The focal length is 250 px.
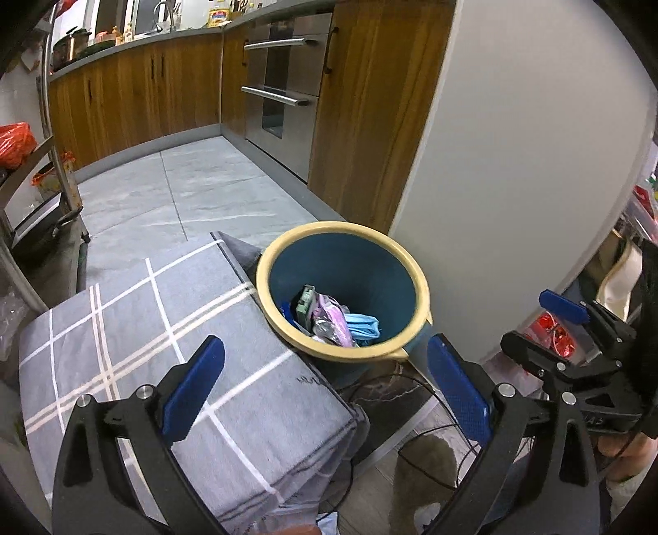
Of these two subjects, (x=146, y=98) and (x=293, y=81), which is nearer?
(x=293, y=81)

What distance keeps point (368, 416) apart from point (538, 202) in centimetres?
49.0

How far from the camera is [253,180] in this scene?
1.05m

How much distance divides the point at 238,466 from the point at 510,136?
19.92 inches

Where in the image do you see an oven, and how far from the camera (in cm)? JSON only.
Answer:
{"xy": [280, 91], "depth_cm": 75.0}

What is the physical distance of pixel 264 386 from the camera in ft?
0.88

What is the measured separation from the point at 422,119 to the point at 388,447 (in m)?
0.67

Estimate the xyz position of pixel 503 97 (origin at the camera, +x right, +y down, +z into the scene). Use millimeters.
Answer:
(227, -221, 205)

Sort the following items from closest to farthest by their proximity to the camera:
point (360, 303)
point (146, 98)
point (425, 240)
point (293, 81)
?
point (425, 240)
point (360, 303)
point (293, 81)
point (146, 98)

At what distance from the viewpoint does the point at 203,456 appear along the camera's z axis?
19.5 cm

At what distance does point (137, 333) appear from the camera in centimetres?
28.0

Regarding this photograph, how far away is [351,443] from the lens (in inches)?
11.10

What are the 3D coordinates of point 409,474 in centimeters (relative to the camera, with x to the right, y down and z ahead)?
(16.8, 41.3, 36.2)

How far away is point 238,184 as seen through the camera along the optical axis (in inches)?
39.68

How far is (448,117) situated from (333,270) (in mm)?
352

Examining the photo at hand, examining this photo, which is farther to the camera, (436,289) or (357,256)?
(357,256)

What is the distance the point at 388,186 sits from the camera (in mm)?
567

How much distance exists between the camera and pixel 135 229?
0.74m
